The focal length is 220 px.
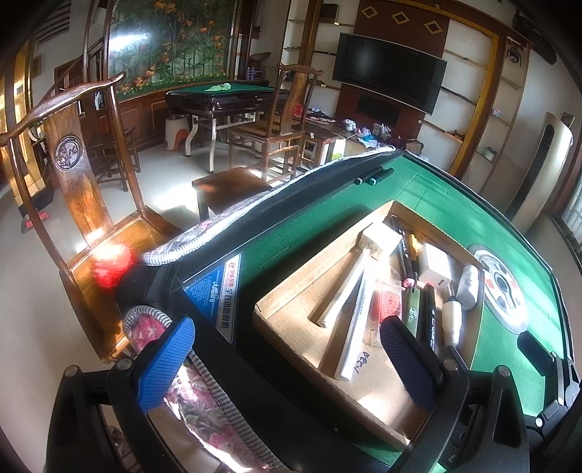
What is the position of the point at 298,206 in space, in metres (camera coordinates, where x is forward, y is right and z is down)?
(0.334, 0.016, -0.068)

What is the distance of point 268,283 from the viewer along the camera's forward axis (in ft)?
0.77

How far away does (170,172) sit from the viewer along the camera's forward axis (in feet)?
5.81

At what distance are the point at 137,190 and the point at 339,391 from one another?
0.80 m

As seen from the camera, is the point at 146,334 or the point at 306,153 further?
the point at 306,153

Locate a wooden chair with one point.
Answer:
(84, 204)

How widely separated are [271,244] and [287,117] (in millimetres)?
1297

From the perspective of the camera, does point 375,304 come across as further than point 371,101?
No

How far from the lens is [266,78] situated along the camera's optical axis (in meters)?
2.61

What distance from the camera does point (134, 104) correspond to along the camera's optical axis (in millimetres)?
1657

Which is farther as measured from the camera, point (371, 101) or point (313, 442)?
point (371, 101)

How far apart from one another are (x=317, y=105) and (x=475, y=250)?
2879mm

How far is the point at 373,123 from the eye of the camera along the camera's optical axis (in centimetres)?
216.3

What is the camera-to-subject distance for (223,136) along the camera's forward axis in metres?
2.07

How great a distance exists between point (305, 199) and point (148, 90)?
2.82m

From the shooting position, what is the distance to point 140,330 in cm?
16.3

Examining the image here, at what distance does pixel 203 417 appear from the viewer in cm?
12.6

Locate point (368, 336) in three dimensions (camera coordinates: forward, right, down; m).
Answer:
(0.201, 0.080, 0.084)
